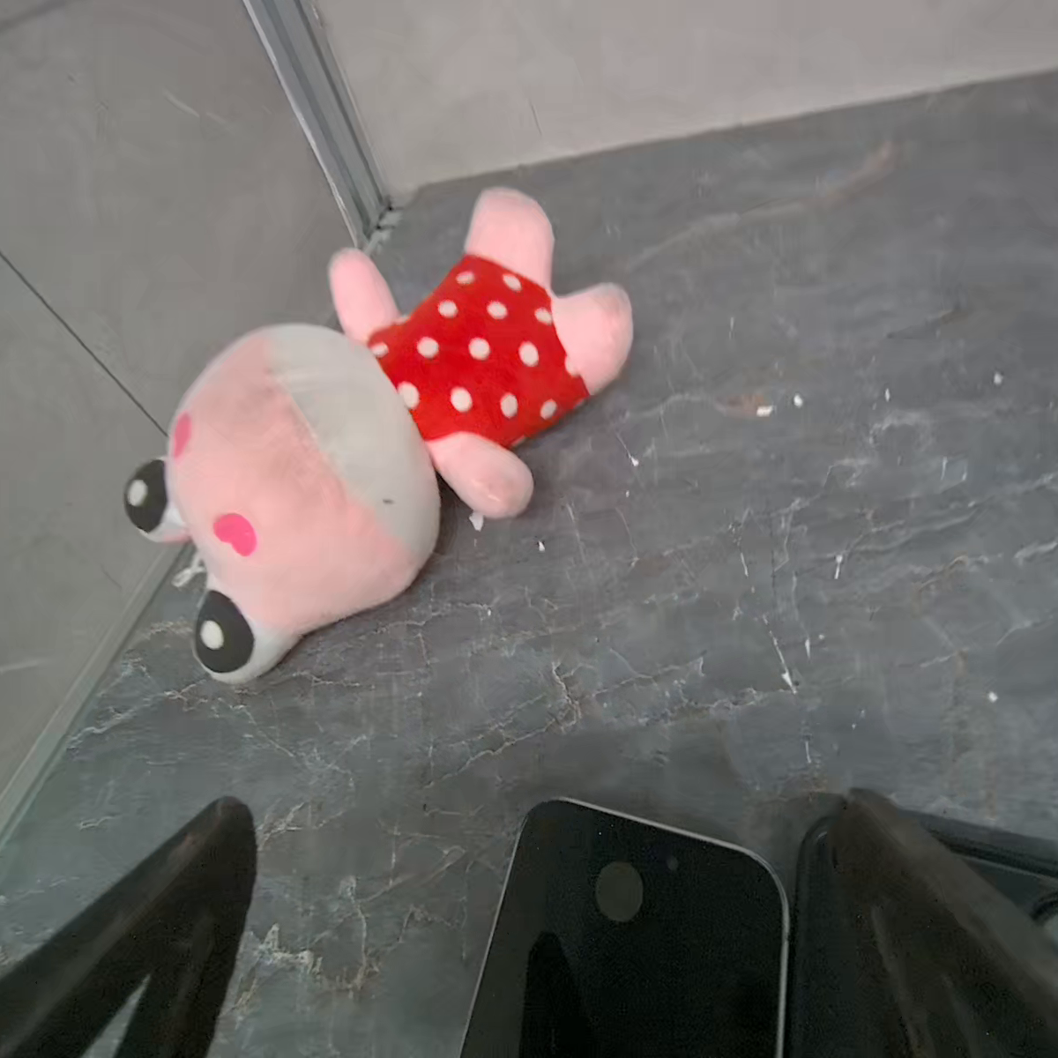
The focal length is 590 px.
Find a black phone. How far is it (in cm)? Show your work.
Position in the image: (636, 953)
Endpoints: (494, 927), (786, 940)
Size in pixels = √((786 − 494)² + (940 − 927)²) = 292 px
Actual size ≈ 7.4 cm
Distance = focal length × actual size / size in pixels = 590 × 7.4 / 292 = 15.0 cm
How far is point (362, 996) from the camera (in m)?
0.16
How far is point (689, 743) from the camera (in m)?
0.18
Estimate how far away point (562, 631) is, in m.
0.21
